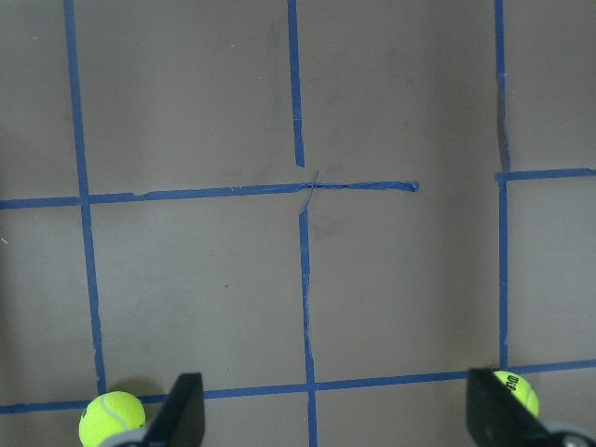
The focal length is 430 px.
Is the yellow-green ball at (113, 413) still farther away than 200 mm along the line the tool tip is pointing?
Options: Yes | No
Yes
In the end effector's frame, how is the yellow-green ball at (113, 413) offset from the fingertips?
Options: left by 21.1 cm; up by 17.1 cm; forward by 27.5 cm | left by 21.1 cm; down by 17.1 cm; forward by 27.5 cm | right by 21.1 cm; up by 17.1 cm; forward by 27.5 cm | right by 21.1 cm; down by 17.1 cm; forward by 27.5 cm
left by 21.1 cm; down by 17.1 cm; forward by 27.5 cm
